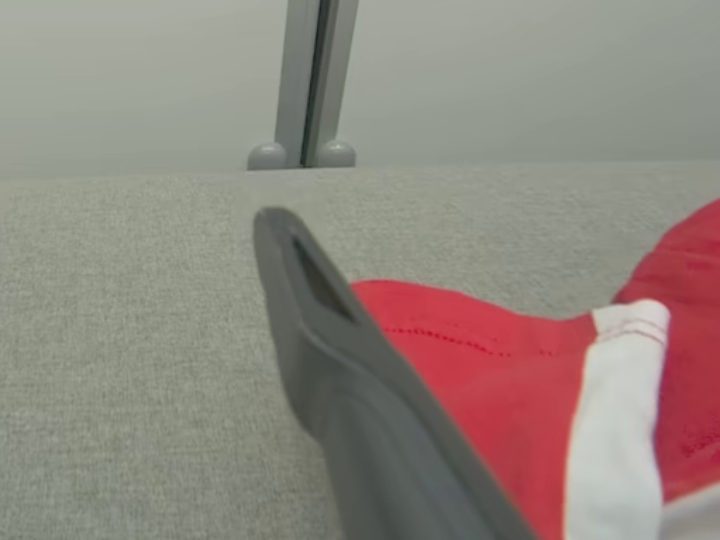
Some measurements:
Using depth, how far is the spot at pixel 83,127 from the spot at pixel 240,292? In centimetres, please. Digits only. 42.2
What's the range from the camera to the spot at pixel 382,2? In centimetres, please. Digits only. 65.6
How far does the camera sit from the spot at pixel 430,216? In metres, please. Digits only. 0.392
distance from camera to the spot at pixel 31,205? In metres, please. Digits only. 0.355
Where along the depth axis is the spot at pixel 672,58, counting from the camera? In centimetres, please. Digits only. 78.1
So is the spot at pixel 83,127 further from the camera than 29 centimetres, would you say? yes
